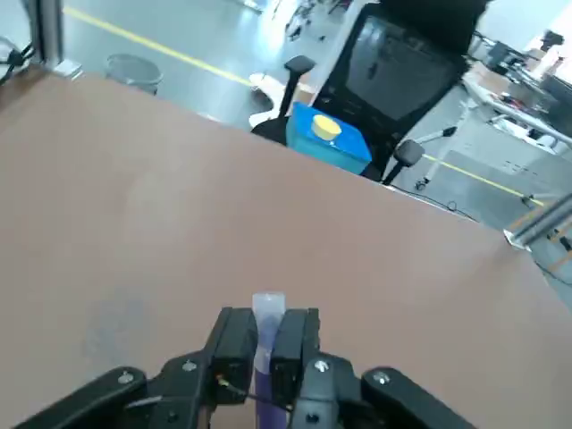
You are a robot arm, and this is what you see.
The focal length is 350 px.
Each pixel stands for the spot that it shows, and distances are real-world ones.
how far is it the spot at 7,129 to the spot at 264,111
202.8 cm
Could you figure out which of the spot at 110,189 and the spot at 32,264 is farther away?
The spot at 110,189
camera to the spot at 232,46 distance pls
299.0 cm
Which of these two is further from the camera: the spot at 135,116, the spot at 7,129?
The spot at 135,116
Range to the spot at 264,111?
242.7 cm
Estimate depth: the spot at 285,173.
70.6 cm
